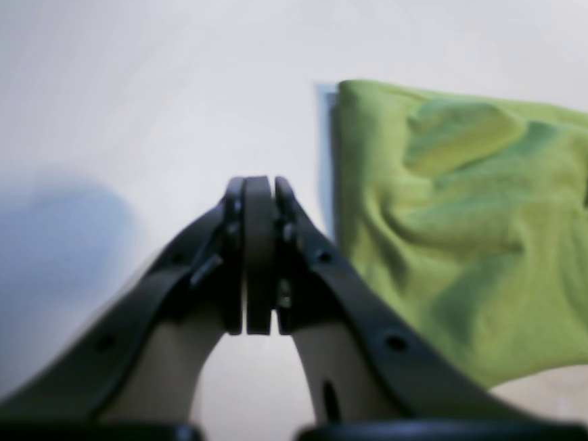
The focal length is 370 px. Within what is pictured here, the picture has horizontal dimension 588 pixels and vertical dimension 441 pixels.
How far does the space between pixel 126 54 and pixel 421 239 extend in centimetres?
15.5

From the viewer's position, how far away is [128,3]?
0.493 feet

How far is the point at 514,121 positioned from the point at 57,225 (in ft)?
0.762

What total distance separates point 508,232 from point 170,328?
179 millimetres

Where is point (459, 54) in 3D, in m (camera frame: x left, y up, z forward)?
(-0.102, 0.104, 0.241)

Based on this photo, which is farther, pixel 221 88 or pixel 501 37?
pixel 501 37

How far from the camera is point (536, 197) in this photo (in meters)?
0.206

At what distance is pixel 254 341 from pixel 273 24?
151 mm

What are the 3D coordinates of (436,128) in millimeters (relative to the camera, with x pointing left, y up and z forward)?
(-72, 47, 197)

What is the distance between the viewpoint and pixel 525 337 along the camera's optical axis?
19.4 cm

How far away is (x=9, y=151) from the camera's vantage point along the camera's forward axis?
124mm

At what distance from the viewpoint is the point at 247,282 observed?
0.094m

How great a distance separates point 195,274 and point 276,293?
25 millimetres

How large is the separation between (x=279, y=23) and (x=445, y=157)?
10.9 cm

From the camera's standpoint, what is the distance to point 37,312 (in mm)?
121

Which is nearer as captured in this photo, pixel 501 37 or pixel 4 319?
pixel 4 319

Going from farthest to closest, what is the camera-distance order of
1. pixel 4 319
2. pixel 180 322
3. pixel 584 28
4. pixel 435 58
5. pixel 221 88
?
pixel 584 28 → pixel 435 58 → pixel 221 88 → pixel 4 319 → pixel 180 322

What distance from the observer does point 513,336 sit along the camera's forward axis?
0.624 ft

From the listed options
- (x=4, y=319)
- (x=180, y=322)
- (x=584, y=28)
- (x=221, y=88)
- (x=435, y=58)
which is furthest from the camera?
(x=584, y=28)

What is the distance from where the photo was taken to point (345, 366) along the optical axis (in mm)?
70

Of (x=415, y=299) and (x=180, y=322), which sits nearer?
(x=180, y=322)

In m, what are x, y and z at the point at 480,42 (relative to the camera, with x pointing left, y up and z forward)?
(-0.121, 0.116, 0.254)

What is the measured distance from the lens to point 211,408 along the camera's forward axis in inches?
5.59
